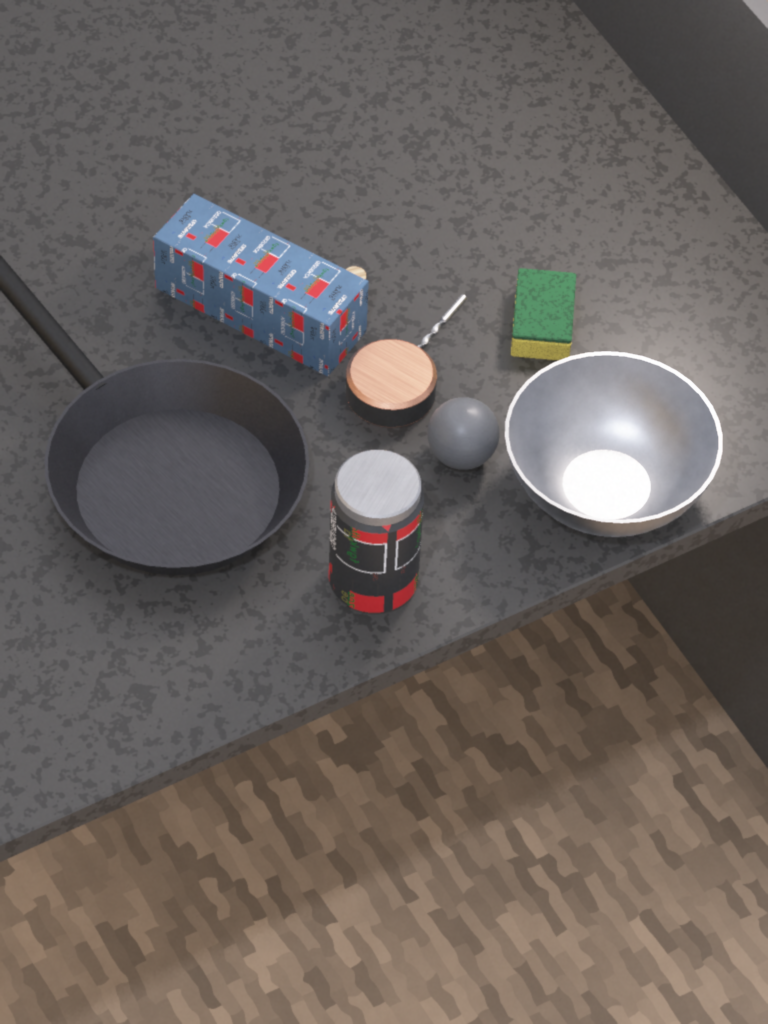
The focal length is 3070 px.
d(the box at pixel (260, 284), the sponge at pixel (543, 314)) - 0.9 ft
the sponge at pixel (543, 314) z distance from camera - 9.6 ft
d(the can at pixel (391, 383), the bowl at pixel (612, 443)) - 0.7 ft
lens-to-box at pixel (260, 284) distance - 9.4 ft
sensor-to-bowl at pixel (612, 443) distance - 9.4 ft
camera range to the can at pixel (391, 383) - 9.4 ft
